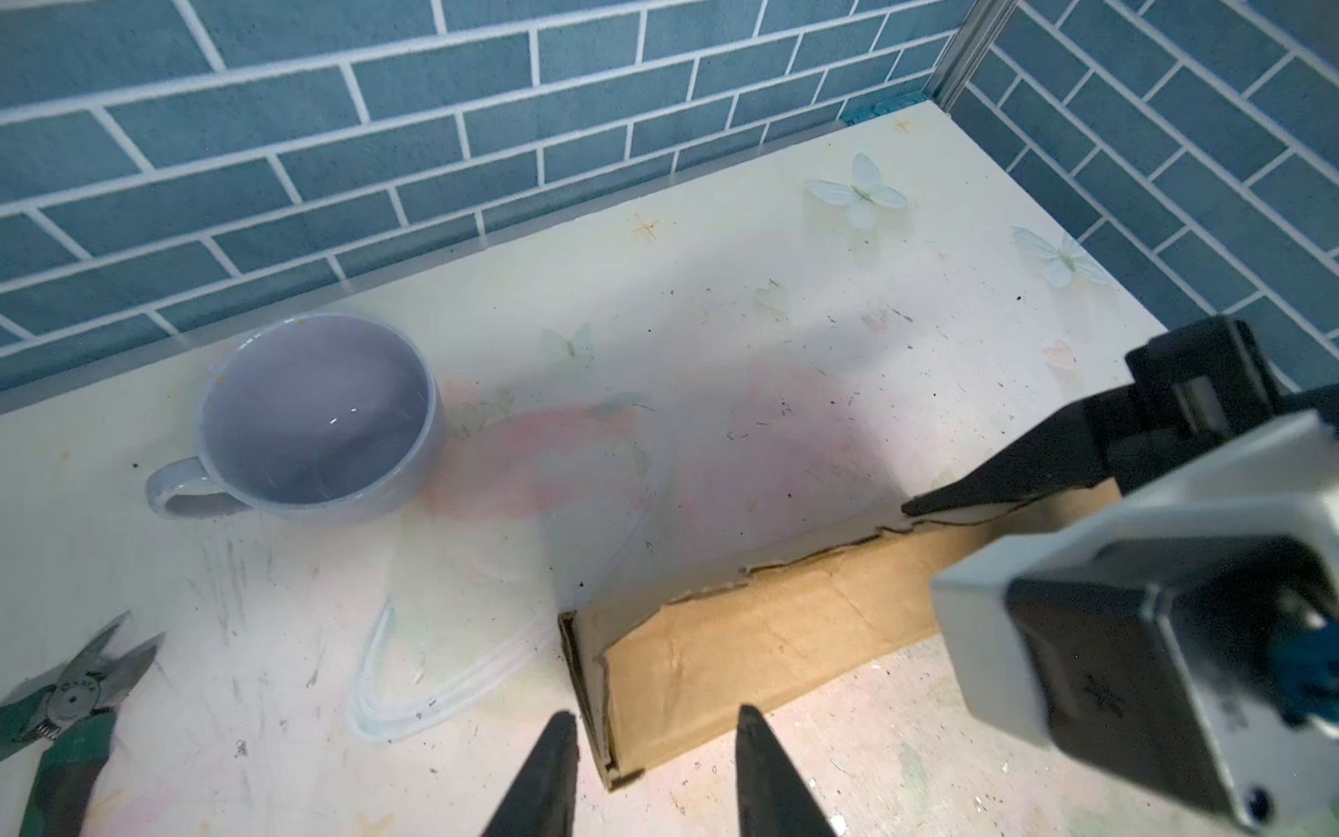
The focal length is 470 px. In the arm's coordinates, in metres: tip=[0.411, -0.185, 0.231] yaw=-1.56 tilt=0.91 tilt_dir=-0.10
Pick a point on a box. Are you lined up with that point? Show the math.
Box: pixel (690, 646)
Where the gripper would land if lowered straight down: (621, 718)
Offset right in the picture ≈ 0.020 m
Offset up in the picture ≈ 0.018 m
Picture right, in the arm's axes = (cos(yaw), sin(yaw)) = (cos(-1.56), sin(-1.56)) = (0.011, -1.000)
Picture up, in the arm's axes = (-sin(yaw), cos(yaw)) = (1.000, 0.011)
Move = offset right × picture right + offset up × picture up = 0.020 × (0.011, -1.000) + 0.018 × (1.000, 0.011) = (0.018, -0.020) m
Goal = tip + move = (0.411, -0.185) + (0.018, -0.020) = (0.429, -0.205) m
Length of the move = √(0.018² + (-0.020)²) = 0.027 m
Lined up (within 0.02 m)? 0.027 ≥ 0.02, so no
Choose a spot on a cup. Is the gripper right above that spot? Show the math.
Cup: pixel (318, 423)
Where the gripper would land if lowered straight down: (621, 718)
Offset right in the picture ≈ -0.196 m
Offset up in the picture ≈ 0.163 m
Picture right, in the arm's axes = (cos(yaw), sin(yaw)) = (cos(-1.56), sin(-1.56)) = (0.011, -1.000)
Picture up, in the arm's axes = (-sin(yaw), cos(yaw)) = (1.000, 0.011)
Move = offset right × picture right + offset up × picture up = -0.196 × (0.011, -1.000) + 0.163 × (1.000, 0.011) = (0.161, 0.198) m
Goal = tip + move = (0.411, -0.185) + (0.161, 0.198) = (0.572, 0.013) m
Length of the move = √(0.161² + 0.198²) = 0.255 m
Lined up (within 0.02 m)? 0.255 ≥ 0.02, so no
